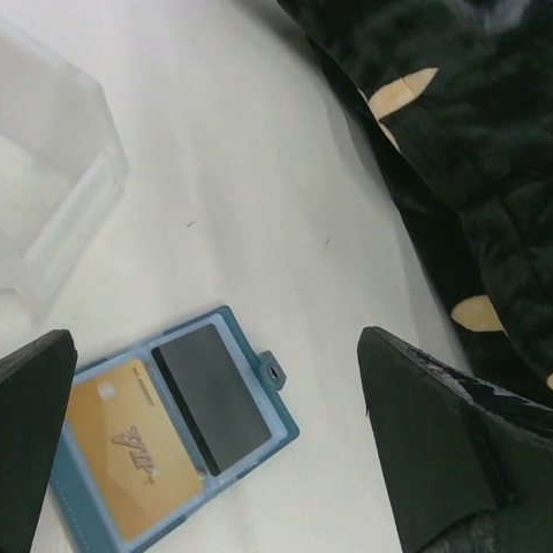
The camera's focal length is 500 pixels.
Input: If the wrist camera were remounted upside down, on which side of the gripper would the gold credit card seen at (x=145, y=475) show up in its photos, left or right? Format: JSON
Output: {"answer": "right"}
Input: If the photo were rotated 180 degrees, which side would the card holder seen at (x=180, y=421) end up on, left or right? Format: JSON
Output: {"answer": "right"}
